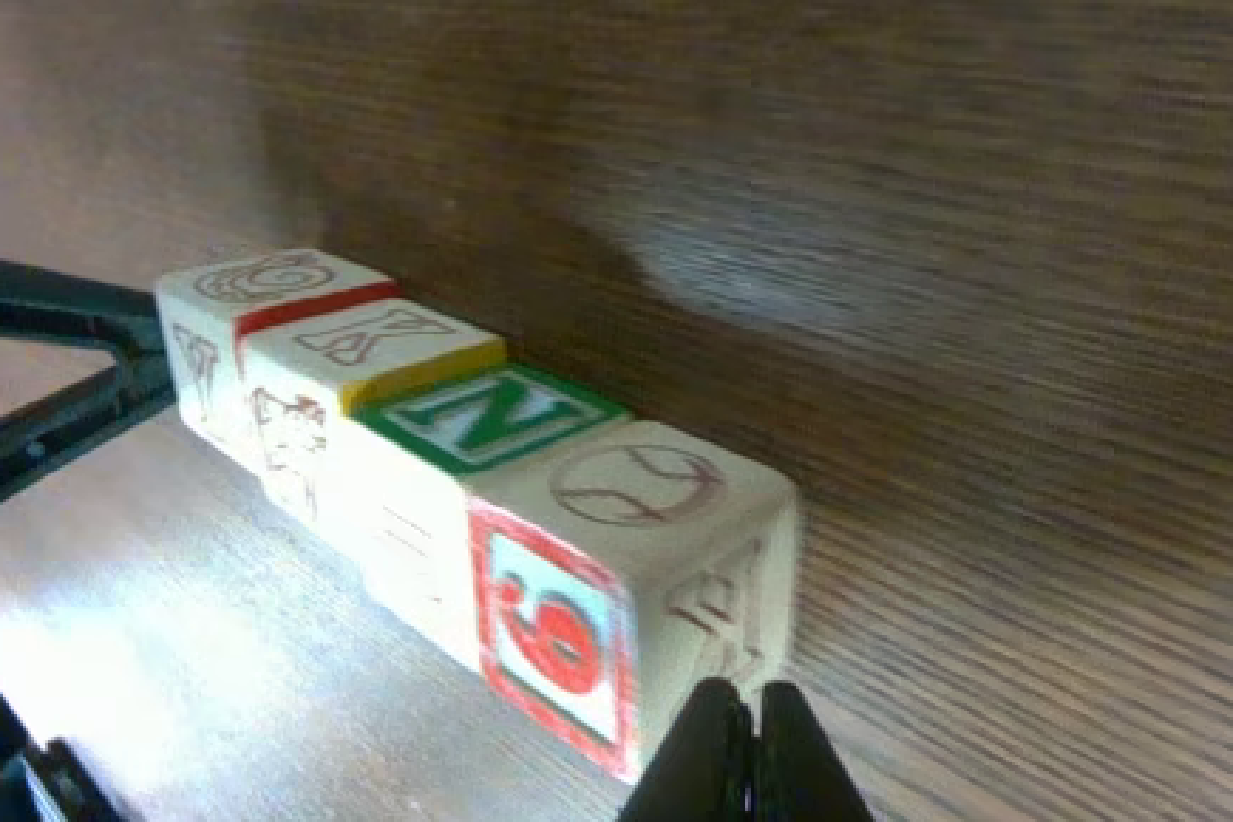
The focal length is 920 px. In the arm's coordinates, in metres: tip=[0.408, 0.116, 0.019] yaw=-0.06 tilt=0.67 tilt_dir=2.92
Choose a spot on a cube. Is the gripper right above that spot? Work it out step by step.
Cube: at (225, 301)
Where the gripper would land: (878, 612)
Error right in the image ≈ -0.111 m
Error up in the image ≈ 0.027 m
Image right, in the arm's axes = (cos(yaw), sin(yaw)) = (cos(-0.06), sin(-0.06)) = (0.998, -0.060)
Image up, in the arm's axes = (-sin(yaw), cos(yaw)) = (0.060, 0.998)
Move = error right × image right + error up × image up = -0.111 × (0.998, -0.060) + 0.027 × (0.060, 0.998) = (-0.109, 0.034) m
Goal = tip + move = (0.408, 0.116) + (-0.109, 0.034) = (0.299, 0.150) m
Distance to move = √((-0.109)² + 0.034²) = 0.114 m
Lined up (within 0.02 m)? 0.114 ≥ 0.02, so no
